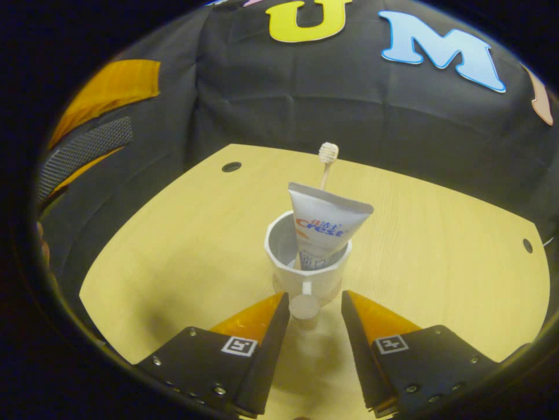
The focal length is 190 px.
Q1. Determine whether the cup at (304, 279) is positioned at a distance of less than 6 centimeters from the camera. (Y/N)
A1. N

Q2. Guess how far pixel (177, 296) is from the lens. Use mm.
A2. It's 231 millimeters away.

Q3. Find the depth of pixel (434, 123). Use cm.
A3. Maybe 31.4 centimeters.

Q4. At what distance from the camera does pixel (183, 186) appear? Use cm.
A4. Maybe 45.6 centimeters.

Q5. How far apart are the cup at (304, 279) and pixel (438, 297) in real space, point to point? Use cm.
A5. Roughly 22.1 centimeters.

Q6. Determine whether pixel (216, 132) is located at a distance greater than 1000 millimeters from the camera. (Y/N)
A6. N

